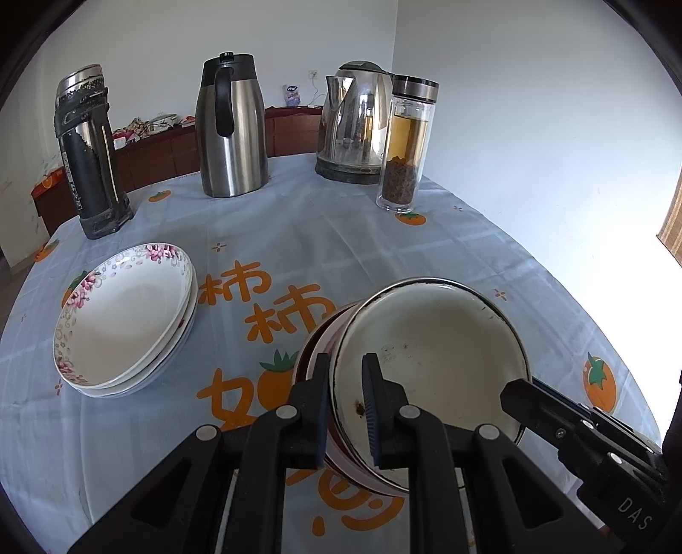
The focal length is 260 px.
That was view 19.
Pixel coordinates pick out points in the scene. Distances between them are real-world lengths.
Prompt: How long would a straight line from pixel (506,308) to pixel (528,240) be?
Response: 54.5 inches

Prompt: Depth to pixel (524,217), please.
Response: 48.9 inches

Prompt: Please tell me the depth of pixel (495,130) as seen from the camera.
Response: 47.1 inches

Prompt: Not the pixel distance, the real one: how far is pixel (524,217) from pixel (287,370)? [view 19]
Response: 63.4 inches

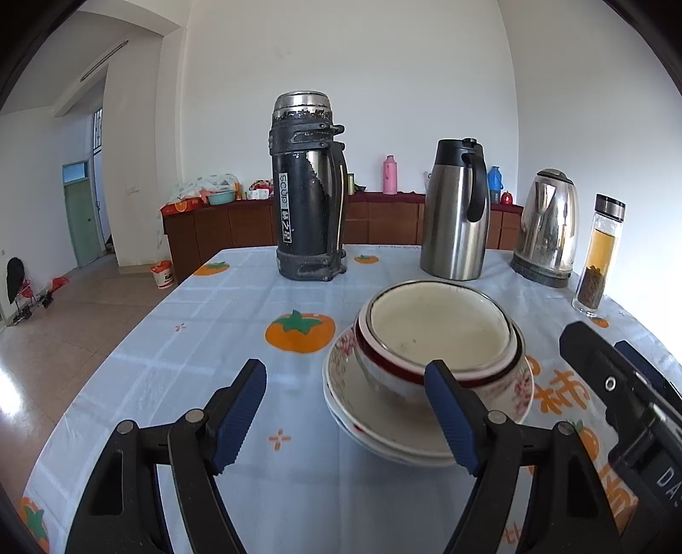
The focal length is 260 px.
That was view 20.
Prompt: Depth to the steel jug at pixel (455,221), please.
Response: 16.5 inches

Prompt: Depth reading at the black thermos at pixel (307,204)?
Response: 15.9 inches

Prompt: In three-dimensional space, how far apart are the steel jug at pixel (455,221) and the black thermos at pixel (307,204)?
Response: 10.1 inches

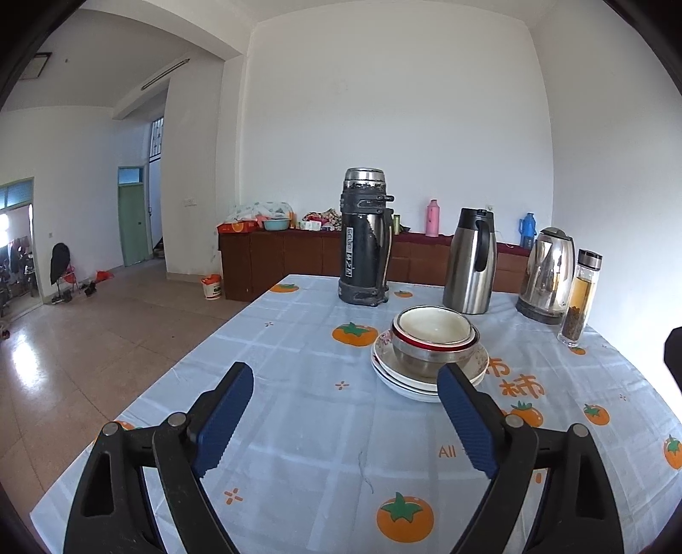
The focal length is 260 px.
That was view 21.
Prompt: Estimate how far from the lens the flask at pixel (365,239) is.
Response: 23.5 inches

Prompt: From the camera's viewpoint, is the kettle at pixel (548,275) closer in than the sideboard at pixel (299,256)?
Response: Yes

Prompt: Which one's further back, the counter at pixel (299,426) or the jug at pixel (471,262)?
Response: The jug

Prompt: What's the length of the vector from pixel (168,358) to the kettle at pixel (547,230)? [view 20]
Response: 27.5 inches

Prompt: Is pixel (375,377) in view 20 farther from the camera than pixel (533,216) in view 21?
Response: No

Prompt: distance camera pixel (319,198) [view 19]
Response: 16.3 inches

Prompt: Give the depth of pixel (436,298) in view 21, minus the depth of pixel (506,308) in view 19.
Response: 17.3 inches

